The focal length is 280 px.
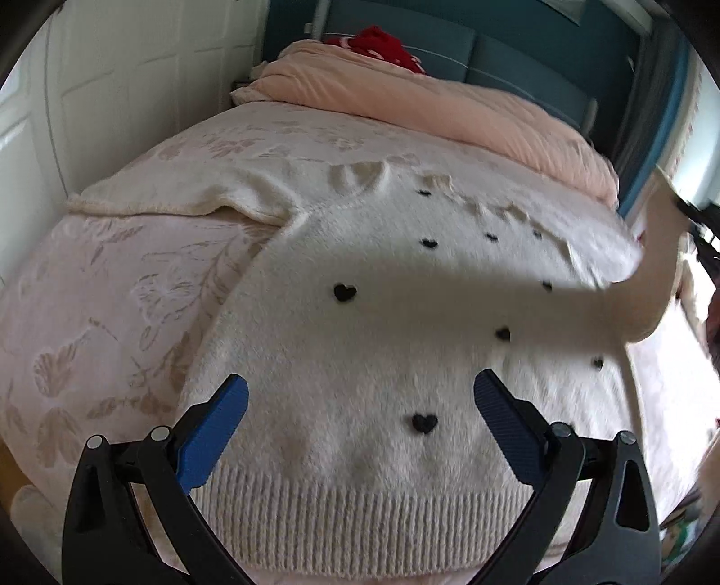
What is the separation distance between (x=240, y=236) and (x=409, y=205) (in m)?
0.228

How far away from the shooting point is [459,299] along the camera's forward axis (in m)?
0.266

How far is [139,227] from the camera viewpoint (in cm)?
25.3

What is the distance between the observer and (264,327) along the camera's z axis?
202 mm

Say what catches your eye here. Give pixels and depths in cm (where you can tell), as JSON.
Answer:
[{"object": "peach duvet", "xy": [450, 113], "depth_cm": 74.2}, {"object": "pale pink floral cover", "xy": [113, 306]}, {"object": "cream knitted sweater", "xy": [383, 324], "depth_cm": 22.8}, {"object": "red garment", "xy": [383, 45]}, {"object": "teal headboard", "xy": [518, 68]}]

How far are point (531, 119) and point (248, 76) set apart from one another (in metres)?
1.699

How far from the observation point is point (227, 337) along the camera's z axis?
18.5 centimetres

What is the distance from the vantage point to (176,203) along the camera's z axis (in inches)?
11.35

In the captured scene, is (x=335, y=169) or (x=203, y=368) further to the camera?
(x=335, y=169)

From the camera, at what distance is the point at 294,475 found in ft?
0.449

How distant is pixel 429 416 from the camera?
180 millimetres

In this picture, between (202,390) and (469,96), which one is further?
(469,96)

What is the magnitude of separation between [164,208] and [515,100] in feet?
4.837

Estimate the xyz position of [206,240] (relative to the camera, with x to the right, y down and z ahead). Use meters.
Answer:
(-0.167, -0.059, 0.263)

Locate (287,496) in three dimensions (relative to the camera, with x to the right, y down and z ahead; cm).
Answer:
(-4.3, 11.8, 12.7)

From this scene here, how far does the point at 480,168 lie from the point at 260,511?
0.789m

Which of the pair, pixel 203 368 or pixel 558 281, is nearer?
pixel 203 368

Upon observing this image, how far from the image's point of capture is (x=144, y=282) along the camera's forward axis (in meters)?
0.209
